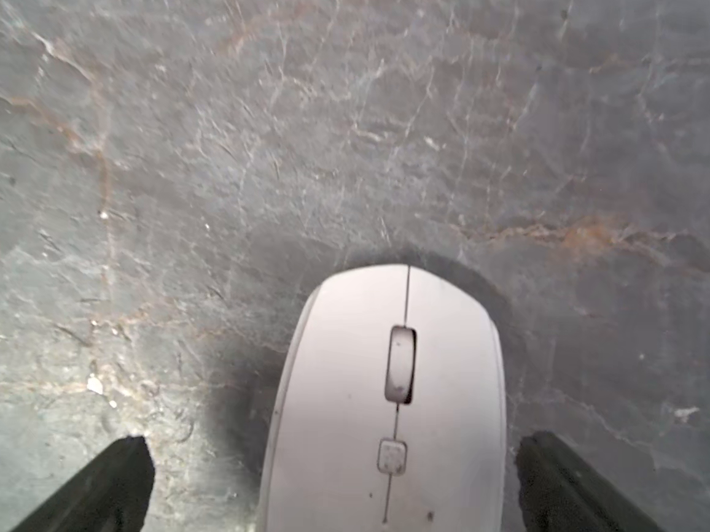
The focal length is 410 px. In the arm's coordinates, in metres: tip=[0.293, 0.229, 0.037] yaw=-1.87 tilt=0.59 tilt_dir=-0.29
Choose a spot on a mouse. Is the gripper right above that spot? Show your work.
Mouse: pixel (386, 450)
Where the gripper would land: (336, 470)
Gap right in the picture ≈ 0.011 m
Gap up in the picture ≈ 0.004 m
Picture right, in the arm's axes = (cos(yaw), sin(yaw)) = (cos(-1.87), sin(-1.87)) = (-0.295, -0.956)
Picture up, in the arm's axes = (-sin(yaw), cos(yaw)) = (0.956, -0.295)
Move = gap right · picture right + gap up · picture up = 0.011 · (-0.295, -0.956) + 0.004 · (0.956, -0.295) = (0.001, -0.012) m
Target = tip + move = (0.293, 0.229) + (0.001, -0.012) = (0.294, 0.217) m
Distance to move = √(0.001² + (-0.012)²) = 0.012 m
Lined up (within 0.02 m)? 0.012 < 0.02, so yes
